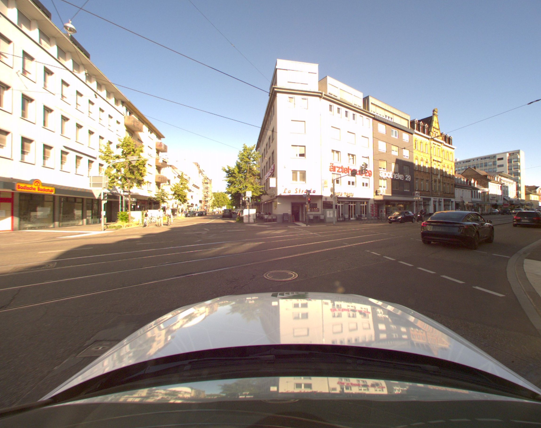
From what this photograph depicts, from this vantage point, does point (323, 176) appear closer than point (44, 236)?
No

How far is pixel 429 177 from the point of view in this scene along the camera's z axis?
146ft

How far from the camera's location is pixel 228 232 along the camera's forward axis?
15.7 meters

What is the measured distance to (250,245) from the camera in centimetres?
935

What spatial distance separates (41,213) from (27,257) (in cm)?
1569

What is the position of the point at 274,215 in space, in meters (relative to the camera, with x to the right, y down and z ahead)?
(0.62, 0.15, 29.92)

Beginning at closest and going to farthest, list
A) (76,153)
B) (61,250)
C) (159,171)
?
(61,250), (76,153), (159,171)

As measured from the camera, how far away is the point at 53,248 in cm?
996

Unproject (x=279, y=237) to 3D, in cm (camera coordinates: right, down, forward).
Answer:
(56, 123, 1229)

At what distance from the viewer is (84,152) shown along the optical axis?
23969mm

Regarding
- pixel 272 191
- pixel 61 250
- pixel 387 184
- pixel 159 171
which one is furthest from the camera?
pixel 159 171

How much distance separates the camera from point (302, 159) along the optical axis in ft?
90.9

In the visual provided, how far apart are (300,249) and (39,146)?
887 inches

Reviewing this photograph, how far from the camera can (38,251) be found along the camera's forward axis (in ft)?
29.9

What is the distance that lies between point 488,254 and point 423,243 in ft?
6.99

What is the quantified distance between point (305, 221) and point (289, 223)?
373 centimetres

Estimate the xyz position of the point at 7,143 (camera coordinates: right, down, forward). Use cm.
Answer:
(-1753, -467, 1650)

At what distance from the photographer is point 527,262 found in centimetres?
597

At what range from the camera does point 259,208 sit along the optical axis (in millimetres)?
50656

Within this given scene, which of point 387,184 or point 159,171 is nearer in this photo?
point 387,184

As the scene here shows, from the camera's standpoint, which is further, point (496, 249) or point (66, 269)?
point (496, 249)

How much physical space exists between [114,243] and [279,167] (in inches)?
773

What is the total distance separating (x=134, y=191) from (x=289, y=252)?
115ft
